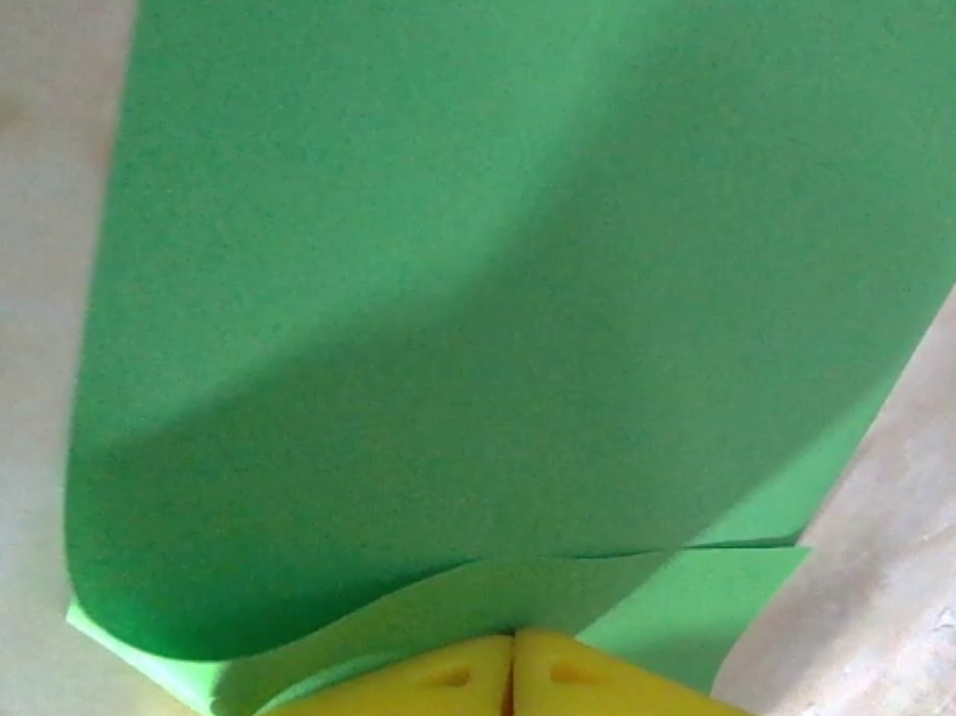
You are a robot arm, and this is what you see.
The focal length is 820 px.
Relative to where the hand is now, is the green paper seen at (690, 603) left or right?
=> right
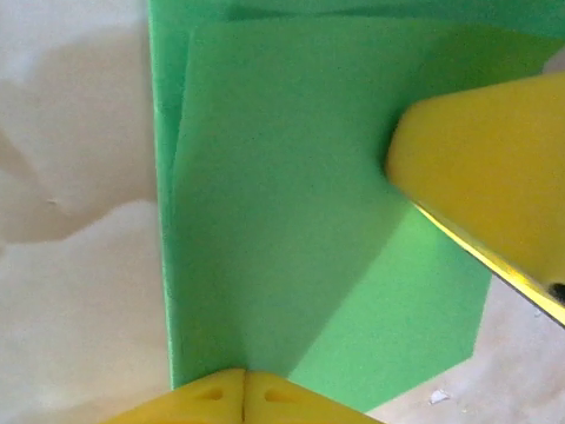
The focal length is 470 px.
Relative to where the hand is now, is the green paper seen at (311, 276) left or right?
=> right
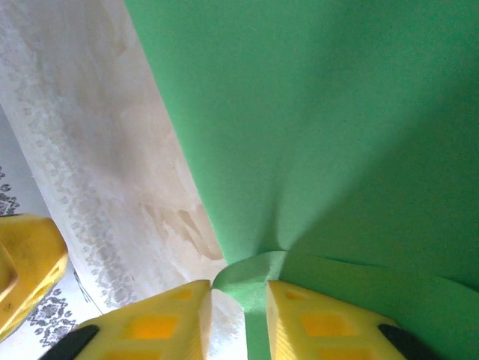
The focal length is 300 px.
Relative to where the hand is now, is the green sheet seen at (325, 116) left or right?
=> right
